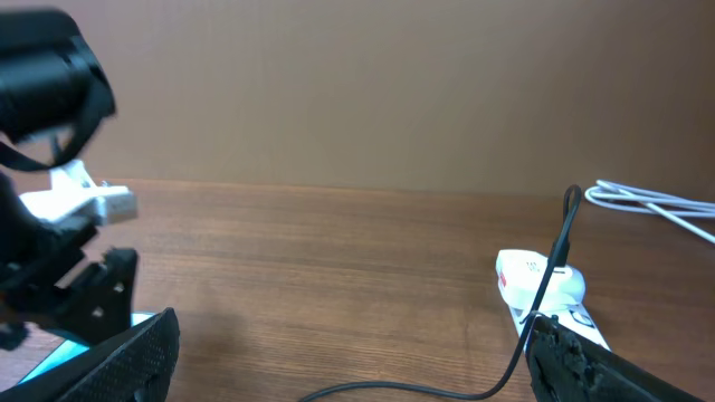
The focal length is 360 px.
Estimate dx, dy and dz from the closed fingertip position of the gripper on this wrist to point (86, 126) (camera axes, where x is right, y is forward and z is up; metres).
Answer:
(-0.168, 0.132, 0.081)

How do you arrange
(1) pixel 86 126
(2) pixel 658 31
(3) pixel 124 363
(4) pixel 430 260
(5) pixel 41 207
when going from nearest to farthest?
(3) pixel 124 363 < (1) pixel 86 126 < (5) pixel 41 207 < (4) pixel 430 260 < (2) pixel 658 31

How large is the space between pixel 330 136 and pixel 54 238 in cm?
43.8

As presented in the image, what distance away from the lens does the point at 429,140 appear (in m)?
0.598

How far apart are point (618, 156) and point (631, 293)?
28.3cm

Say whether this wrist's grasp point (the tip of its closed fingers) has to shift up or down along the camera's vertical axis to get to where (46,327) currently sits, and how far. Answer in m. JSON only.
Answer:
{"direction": "down", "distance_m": 0.042}

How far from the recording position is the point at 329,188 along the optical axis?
648 mm

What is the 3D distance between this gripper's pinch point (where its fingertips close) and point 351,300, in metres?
0.294

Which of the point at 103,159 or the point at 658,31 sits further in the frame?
the point at 103,159

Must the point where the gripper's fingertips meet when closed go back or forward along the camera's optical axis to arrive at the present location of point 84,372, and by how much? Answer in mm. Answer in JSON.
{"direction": "back", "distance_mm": 32}

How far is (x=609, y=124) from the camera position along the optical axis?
558 millimetres

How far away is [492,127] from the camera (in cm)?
58.0

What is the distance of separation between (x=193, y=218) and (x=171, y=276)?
144 mm

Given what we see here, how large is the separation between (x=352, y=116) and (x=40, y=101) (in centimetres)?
43.7

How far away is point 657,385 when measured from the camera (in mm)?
61

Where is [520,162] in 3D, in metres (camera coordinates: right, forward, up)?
(0.275, 0.598, 0.062)

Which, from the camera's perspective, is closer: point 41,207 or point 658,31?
point 41,207

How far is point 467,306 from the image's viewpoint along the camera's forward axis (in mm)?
371

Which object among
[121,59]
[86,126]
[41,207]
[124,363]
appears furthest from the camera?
[121,59]

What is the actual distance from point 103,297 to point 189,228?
0.948 ft

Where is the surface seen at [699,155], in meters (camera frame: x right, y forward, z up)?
(0.543, 0.563, 0.070)

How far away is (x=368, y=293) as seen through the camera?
392mm

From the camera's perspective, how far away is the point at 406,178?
63.2 cm

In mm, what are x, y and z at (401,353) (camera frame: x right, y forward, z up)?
(42, 318, -135)

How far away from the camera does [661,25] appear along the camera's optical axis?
49.5 centimetres

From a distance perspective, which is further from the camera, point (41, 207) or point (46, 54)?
point (41, 207)

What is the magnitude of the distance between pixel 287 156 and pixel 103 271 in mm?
419
